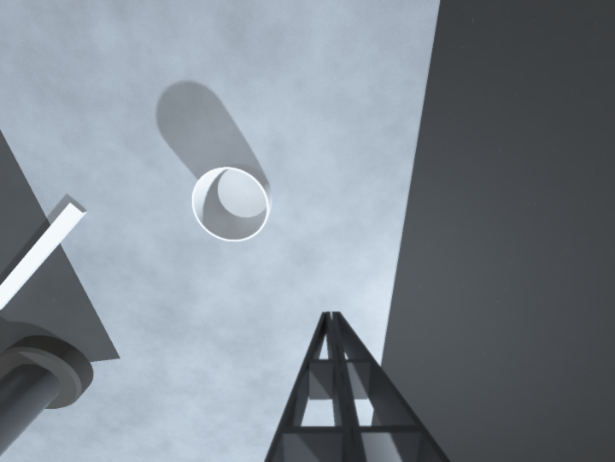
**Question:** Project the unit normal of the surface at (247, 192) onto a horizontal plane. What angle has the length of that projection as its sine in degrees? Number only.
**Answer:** 0

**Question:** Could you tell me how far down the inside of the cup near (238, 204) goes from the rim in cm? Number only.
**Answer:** 4.2

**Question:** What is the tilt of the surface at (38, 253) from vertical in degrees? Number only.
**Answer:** 90

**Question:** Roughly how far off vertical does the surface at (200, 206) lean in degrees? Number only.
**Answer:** 1

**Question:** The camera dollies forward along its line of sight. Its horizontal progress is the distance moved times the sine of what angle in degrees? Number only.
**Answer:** 21

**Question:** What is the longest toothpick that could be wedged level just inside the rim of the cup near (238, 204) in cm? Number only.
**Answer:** 5.2

